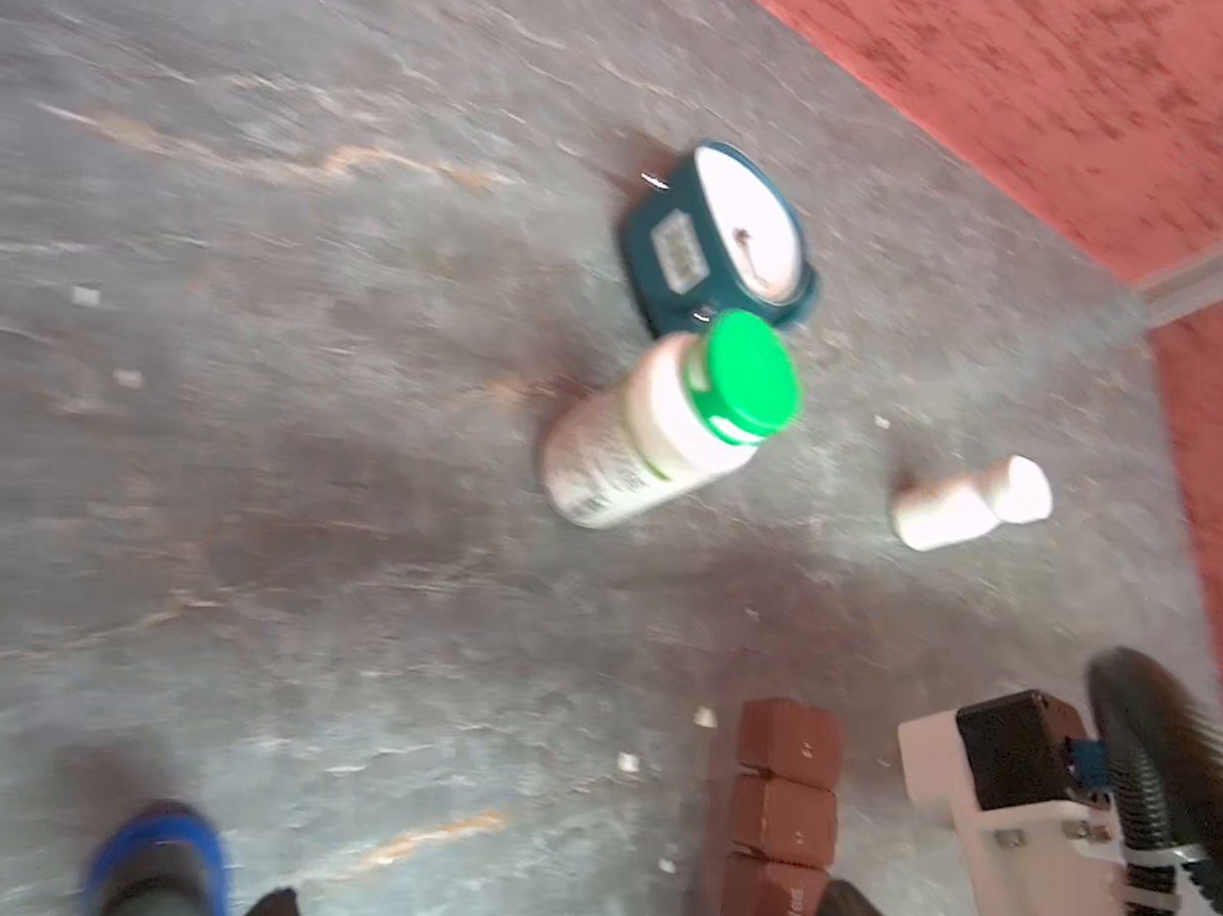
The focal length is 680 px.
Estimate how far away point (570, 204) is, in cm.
34.8
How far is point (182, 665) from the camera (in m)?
0.218
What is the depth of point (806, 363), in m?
0.416
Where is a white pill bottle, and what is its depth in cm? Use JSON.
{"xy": [648, 439], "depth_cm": 24.2}
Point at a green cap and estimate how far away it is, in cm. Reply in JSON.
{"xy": [741, 381], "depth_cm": 22.0}
